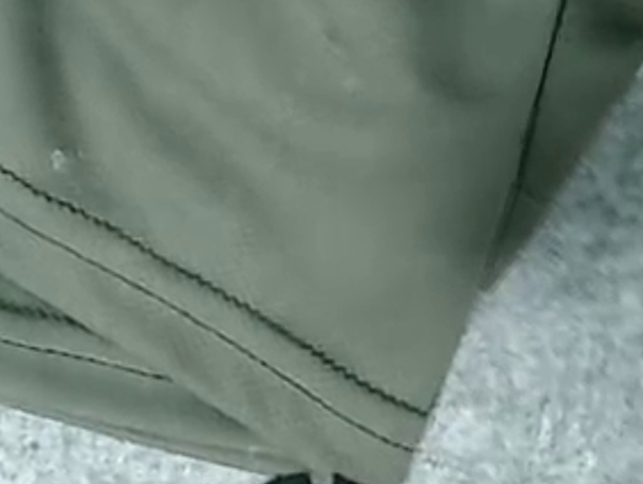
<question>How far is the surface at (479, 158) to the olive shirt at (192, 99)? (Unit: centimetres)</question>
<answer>4.9 cm</answer>
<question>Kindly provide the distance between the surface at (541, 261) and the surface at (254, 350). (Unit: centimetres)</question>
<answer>5.2 cm</answer>
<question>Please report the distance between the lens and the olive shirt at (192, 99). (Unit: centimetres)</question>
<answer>17.6 cm</answer>
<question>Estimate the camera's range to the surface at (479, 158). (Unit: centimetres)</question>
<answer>16.7 cm</answer>
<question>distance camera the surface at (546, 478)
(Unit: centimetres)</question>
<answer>18.1 cm</answer>
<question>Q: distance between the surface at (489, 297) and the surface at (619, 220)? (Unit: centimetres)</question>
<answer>2.6 cm</answer>
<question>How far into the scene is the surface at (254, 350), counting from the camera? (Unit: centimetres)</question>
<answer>18.0 cm</answer>
